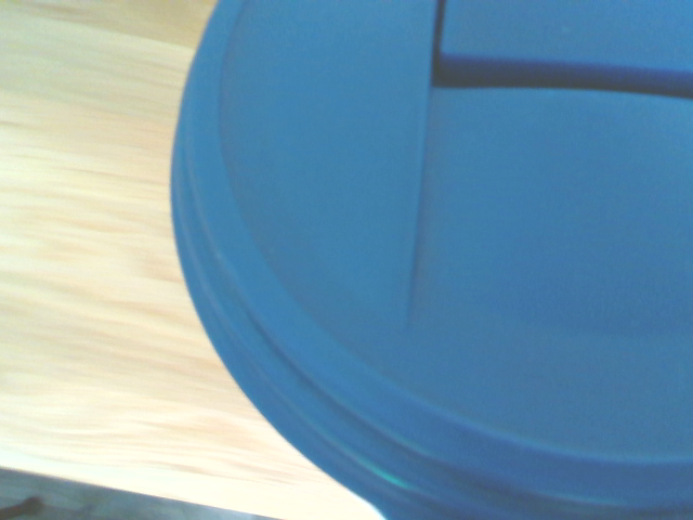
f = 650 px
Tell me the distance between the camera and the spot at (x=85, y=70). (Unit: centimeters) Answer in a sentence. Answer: The photo places the spot at (x=85, y=70) at a depth of 39.1 cm.
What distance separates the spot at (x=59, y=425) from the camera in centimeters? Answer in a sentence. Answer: In this image, the depth of the spot at (x=59, y=425) is roughly 35.4 cm.
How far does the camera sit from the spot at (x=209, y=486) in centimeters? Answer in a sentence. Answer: The distance from the camera to the spot at (x=209, y=486) is 35.5 cm.
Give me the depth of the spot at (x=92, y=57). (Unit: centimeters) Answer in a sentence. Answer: In camera coordinates, the spot at (x=92, y=57) has a depth of 39.3 cm.
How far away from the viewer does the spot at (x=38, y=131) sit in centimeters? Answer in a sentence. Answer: The photo places the spot at (x=38, y=131) at a depth of 38.2 cm.
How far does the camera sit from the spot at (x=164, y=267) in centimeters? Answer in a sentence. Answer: The spot at (x=164, y=267) lies at roughly 37.4 cm from the camera.
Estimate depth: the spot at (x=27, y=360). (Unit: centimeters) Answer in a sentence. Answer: The distance from the camera to the spot at (x=27, y=360) is 35.7 cm.
